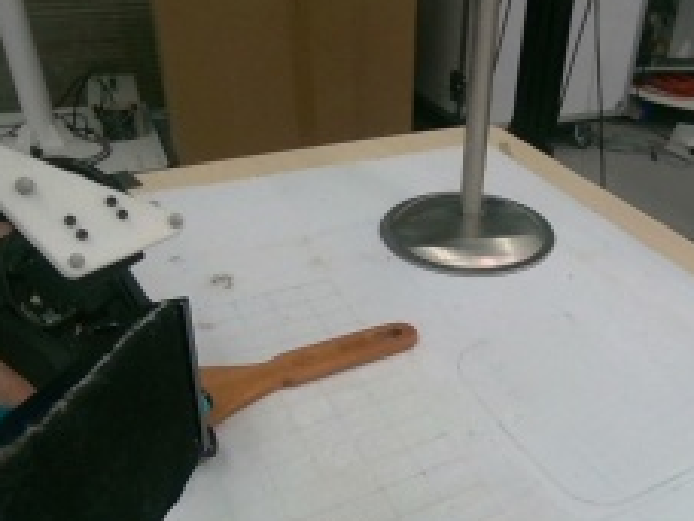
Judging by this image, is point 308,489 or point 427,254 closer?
point 308,489

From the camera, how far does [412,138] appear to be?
764 mm

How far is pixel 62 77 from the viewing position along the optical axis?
2.84m

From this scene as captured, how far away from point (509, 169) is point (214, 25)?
4.794ft

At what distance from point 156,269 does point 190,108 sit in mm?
1606

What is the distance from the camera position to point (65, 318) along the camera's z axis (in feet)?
1.06

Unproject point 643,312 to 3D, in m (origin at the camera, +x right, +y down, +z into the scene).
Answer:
(0.214, 0.037, 0.451)

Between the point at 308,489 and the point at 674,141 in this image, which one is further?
the point at 674,141

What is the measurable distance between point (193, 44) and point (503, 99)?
91.6 cm

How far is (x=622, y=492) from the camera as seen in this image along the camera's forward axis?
31.5 centimetres

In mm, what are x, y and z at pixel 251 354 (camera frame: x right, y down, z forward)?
(-59, 60, 427)

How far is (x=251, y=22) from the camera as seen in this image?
1950 millimetres

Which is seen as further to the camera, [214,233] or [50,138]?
[50,138]

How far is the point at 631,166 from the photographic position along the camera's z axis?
248.1cm

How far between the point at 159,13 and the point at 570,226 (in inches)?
63.61

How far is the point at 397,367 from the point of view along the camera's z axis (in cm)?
41.0

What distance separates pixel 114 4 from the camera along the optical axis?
279.0 cm

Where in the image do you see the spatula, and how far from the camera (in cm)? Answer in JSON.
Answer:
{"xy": [305, 357], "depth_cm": 40.3}
